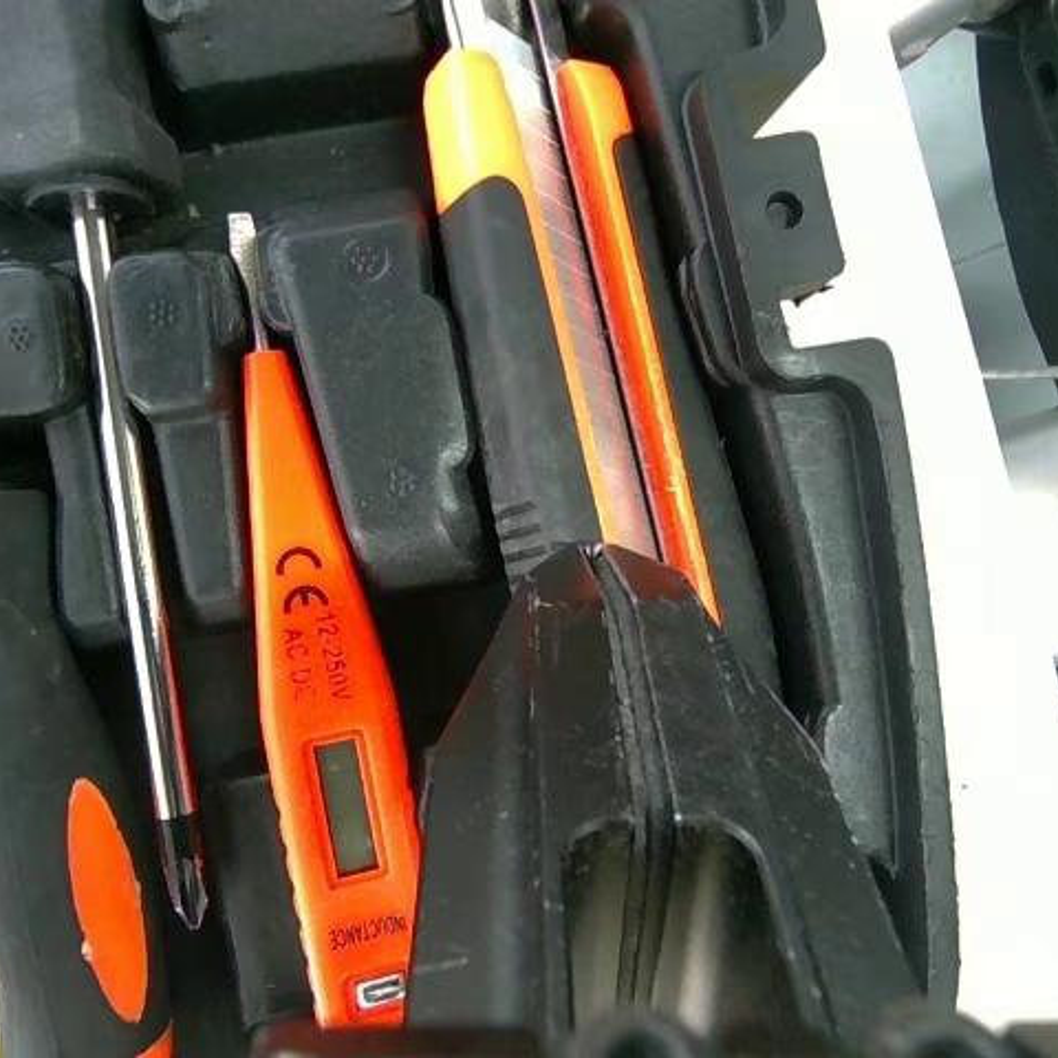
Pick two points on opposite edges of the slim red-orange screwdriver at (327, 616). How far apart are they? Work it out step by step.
Real span ≈ 1.4 cm
Edges: (256, 629), (369, 610)
Apparent span = √((369 − 256)² + (629 − 610)²) = 115 px
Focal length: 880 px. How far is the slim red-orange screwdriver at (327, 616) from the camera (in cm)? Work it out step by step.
Distance = focal length × real span ÷ apparent span = 880 × 1.4 ÷ 115 = 10.7 cm
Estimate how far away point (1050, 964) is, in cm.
12.4
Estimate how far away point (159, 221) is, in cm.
12.3
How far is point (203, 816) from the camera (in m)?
0.114
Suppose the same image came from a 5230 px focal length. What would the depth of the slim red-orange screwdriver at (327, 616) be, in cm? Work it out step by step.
Distance = focal length × real span ÷ apparent span = 5230 × 1.4 ÷ 115 = 63.7 cm
